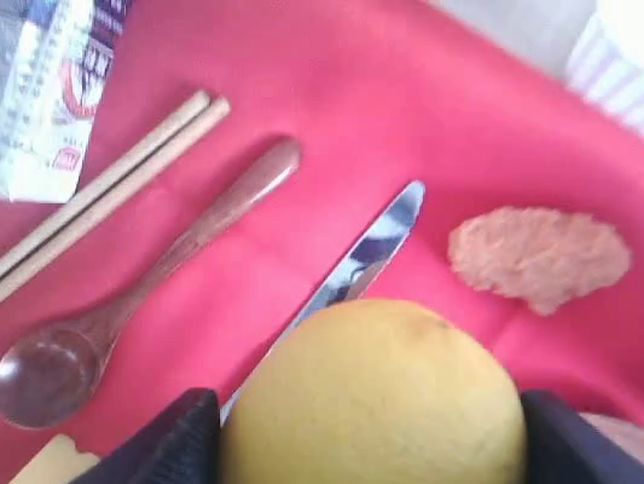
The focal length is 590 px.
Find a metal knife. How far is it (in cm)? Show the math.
Pixel: (379, 242)
Opposite edges: (338, 261), (368, 286)
Size in pixels = sqrt((368 - 338)^2 + (286 - 261)^2) = 39 px
True size: about 1.7 cm
Depth = focal length * true size / size in pixels = 590 * 1.7 / 39 = 25.7 cm
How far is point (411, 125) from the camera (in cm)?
25.8
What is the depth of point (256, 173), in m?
0.26
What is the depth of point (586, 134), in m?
0.24
